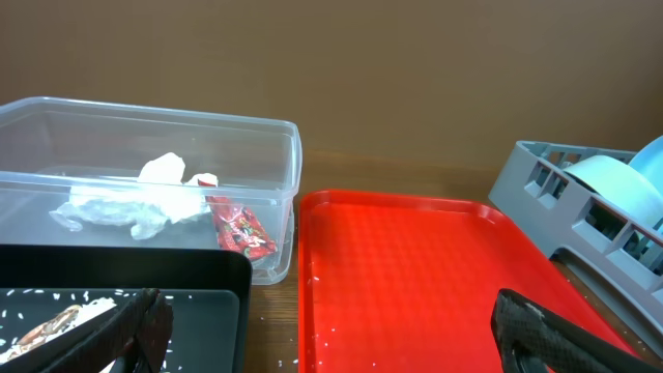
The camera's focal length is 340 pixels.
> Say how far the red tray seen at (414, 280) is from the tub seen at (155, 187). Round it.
about 27 centimeters
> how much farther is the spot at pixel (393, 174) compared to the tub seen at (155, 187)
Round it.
about 33 centimeters
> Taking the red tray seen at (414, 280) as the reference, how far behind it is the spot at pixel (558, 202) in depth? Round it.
about 6 centimeters
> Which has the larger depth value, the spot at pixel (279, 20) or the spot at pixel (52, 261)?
the spot at pixel (279, 20)
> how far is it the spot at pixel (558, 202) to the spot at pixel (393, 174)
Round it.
about 25 centimeters
